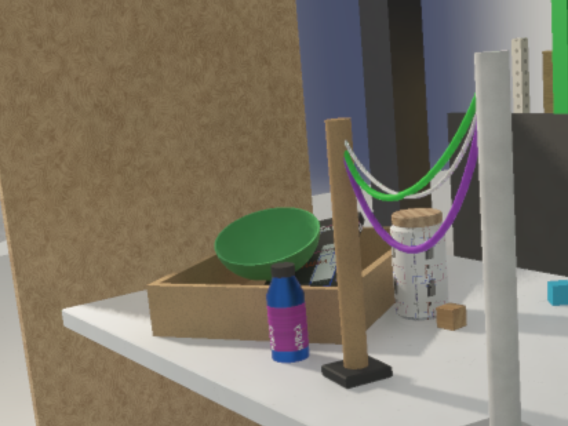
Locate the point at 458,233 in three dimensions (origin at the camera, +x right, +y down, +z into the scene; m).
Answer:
(0.377, 0.045, 2.017)

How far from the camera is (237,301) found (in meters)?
1.27

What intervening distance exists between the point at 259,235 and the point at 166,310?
0.736ft

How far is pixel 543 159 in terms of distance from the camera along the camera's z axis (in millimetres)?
1788

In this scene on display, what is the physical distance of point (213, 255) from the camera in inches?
58.39

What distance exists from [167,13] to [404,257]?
2.525 feet

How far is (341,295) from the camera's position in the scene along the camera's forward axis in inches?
42.12

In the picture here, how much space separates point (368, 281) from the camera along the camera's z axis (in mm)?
1283

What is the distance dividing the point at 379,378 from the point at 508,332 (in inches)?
11.26

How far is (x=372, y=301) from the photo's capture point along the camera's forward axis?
1.30m

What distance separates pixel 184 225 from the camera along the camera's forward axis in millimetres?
1850

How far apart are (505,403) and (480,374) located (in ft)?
0.79

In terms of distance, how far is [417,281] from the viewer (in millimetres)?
1281

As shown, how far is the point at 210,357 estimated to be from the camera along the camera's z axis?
3.997 ft

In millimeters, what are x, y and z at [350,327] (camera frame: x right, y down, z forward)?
(77, 131, 1071)

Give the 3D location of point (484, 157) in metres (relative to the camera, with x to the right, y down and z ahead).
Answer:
(0.170, -0.047, 0.795)
